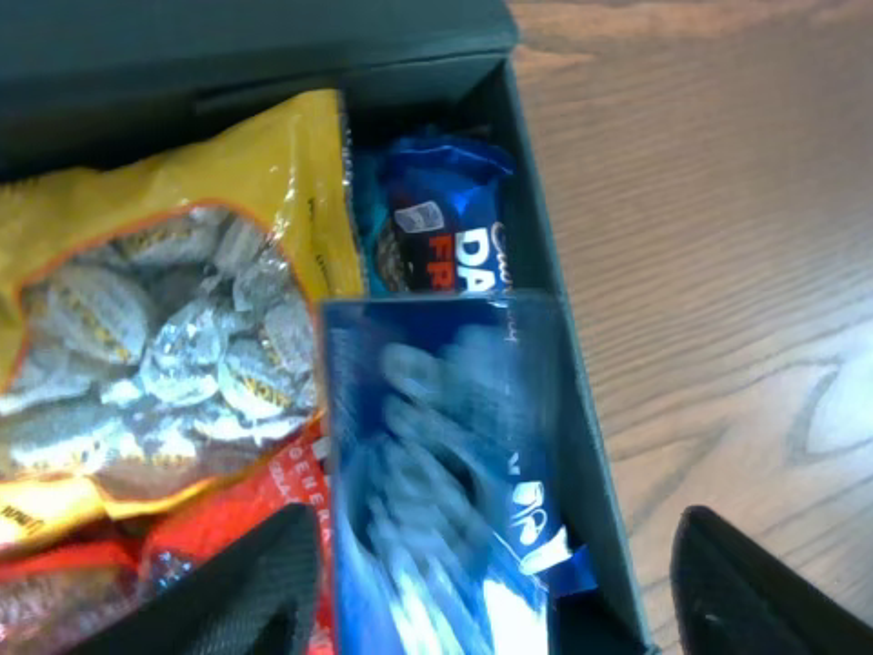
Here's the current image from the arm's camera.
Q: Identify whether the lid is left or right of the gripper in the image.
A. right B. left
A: B.
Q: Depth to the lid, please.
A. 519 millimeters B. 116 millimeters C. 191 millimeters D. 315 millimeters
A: B.
